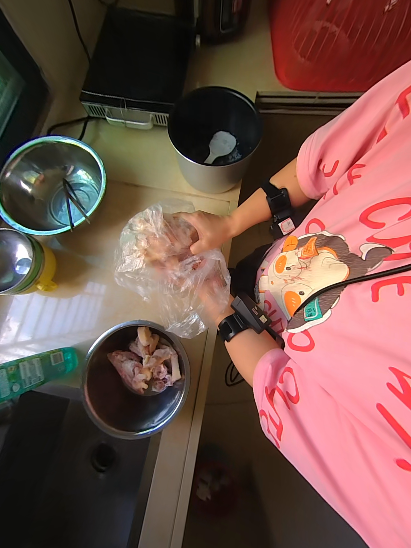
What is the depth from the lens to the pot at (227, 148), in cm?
49.1
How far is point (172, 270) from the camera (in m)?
0.322
